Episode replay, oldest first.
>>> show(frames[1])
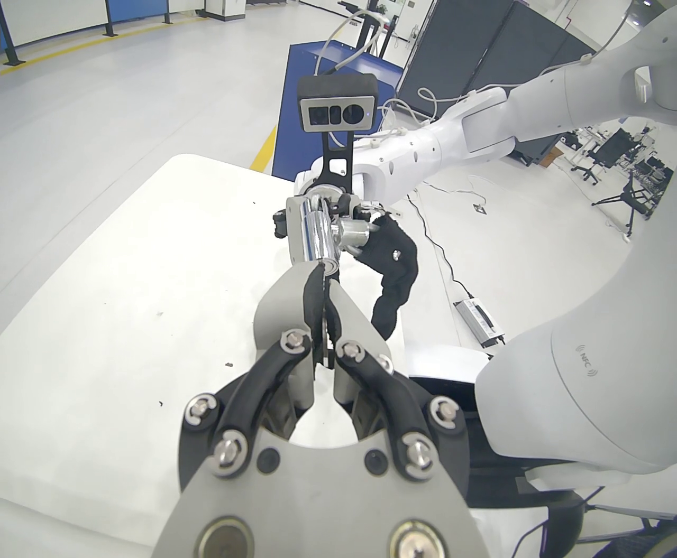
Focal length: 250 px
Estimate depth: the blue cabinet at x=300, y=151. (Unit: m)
It's 1.10 metres away.
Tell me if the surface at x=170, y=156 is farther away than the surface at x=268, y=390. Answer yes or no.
Yes
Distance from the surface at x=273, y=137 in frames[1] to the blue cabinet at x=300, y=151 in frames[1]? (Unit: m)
It comes to 1.29 metres.
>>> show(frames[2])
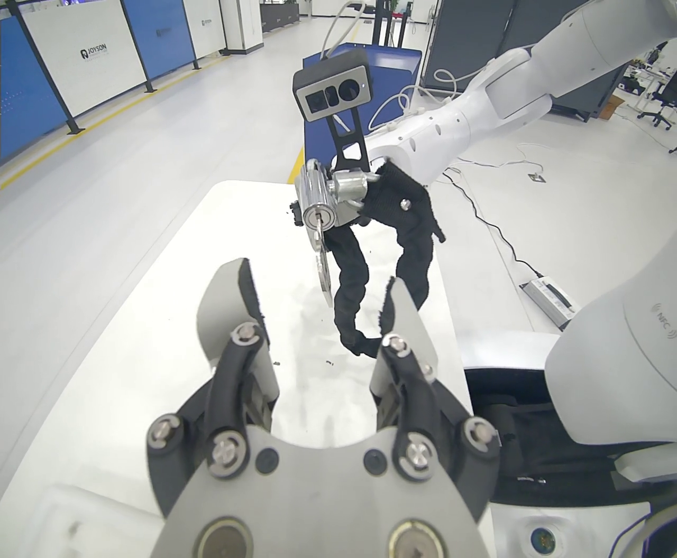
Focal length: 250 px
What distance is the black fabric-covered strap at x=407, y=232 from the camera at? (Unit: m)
I'd estimate 0.16 metres.
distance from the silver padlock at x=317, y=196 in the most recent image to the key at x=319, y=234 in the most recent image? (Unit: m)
Close to 0.02 metres.
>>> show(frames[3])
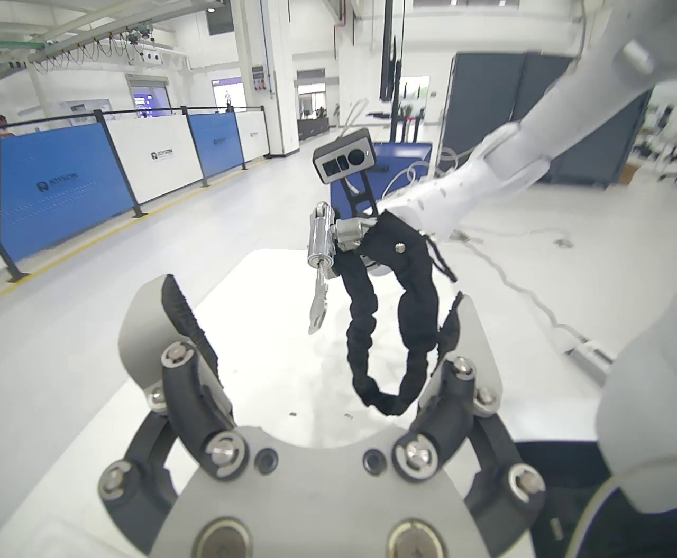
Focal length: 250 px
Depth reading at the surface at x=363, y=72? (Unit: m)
The surface at x=363, y=72 sits about 5.82 metres away.
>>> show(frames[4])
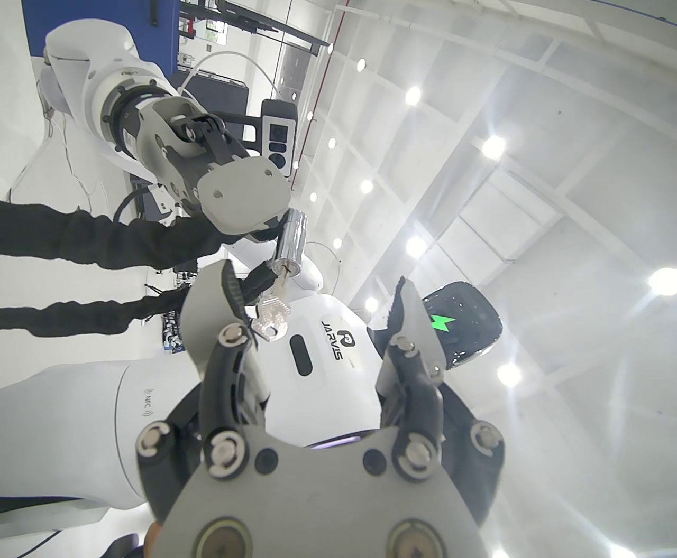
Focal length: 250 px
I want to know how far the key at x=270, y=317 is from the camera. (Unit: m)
Its depth is about 0.13 metres.
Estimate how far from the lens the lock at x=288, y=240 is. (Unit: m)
It's roughly 0.16 metres from the lens.
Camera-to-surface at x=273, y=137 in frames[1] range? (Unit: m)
It's about 2.14 metres away.
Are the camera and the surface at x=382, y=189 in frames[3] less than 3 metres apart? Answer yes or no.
Yes
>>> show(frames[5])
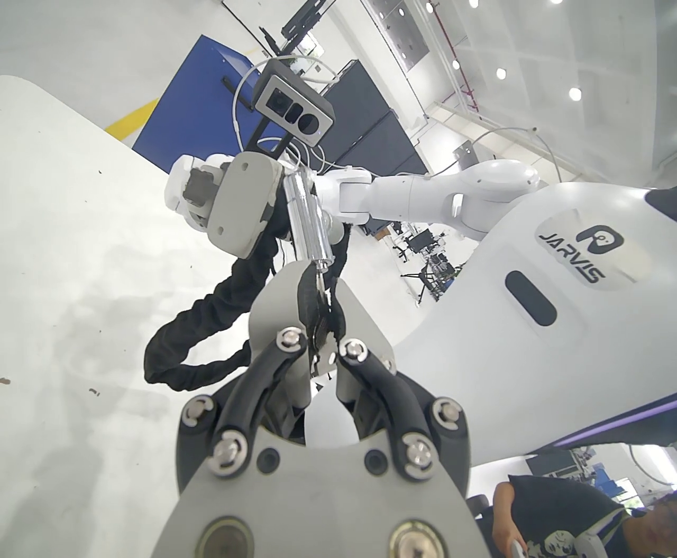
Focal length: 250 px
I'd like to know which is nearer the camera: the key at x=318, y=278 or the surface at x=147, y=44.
The key at x=318, y=278 sits closer.
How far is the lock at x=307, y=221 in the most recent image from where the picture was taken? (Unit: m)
0.12 metres.
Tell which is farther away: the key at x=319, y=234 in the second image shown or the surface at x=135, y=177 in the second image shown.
That would be the surface at x=135, y=177 in the second image shown.
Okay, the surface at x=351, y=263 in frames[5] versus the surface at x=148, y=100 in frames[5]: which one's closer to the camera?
The surface at x=148, y=100 in frames[5].
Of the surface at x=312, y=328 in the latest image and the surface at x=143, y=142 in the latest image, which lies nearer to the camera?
It's the surface at x=312, y=328 in the latest image.
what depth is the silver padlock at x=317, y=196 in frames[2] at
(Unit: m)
The silver padlock at x=317, y=196 in frames[2] sits about 0.13 metres away.
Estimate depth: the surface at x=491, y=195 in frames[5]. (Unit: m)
0.39 metres, roughly.
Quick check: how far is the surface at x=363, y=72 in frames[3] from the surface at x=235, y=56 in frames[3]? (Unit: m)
Roughly 2.93 metres in a straight line.
